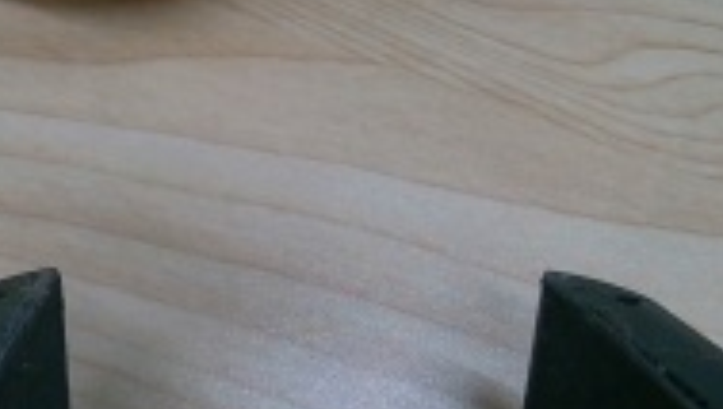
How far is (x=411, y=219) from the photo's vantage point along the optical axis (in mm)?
126

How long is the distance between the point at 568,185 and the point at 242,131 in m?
0.050

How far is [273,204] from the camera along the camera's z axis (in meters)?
0.124

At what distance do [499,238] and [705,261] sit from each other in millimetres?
30

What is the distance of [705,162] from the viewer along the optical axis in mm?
140

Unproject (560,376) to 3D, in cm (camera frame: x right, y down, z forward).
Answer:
(2.0, 1.8, 8.8)

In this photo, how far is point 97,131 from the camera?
0.128 metres

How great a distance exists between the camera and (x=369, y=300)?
0.117 m

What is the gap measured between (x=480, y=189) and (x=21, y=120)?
7.2 centimetres

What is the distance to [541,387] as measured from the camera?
0.093 m

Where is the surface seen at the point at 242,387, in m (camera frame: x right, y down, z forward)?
(-0.016, 0.024, 0.107)

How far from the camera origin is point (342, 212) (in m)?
0.125

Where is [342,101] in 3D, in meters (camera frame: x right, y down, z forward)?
(-0.004, -0.016, 0.138)

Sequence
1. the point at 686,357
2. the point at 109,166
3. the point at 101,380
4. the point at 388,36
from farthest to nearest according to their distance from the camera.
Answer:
the point at 388,36 > the point at 109,166 > the point at 101,380 > the point at 686,357

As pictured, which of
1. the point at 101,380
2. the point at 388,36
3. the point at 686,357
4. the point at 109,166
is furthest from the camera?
the point at 388,36

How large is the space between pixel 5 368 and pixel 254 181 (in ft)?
0.217

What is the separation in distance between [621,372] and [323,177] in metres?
0.062

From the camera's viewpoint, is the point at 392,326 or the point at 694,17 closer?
the point at 392,326

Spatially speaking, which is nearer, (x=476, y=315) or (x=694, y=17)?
(x=476, y=315)

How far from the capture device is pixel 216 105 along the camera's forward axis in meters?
0.134

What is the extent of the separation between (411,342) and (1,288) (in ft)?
0.185

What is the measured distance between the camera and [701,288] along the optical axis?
126 millimetres

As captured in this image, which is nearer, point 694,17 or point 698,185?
point 698,185
